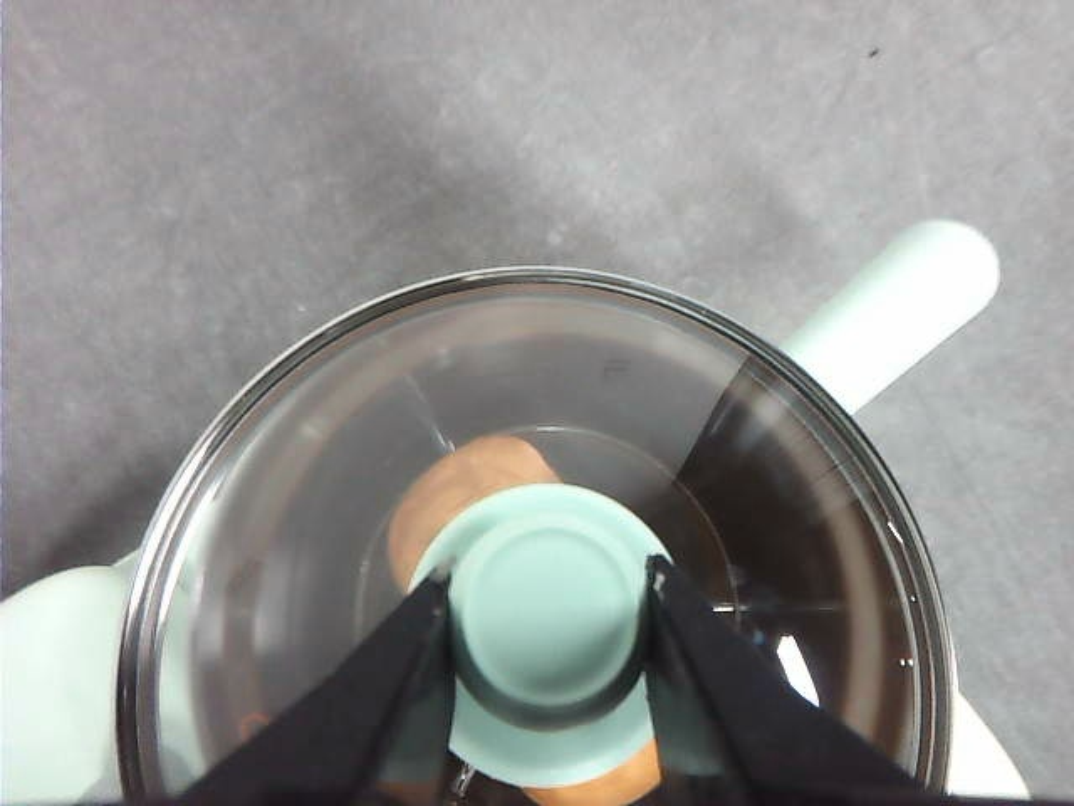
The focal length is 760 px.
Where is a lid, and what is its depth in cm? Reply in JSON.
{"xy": [348, 516], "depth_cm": 17.9}
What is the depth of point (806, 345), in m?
0.218
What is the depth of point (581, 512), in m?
0.116
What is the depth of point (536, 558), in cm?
10.7
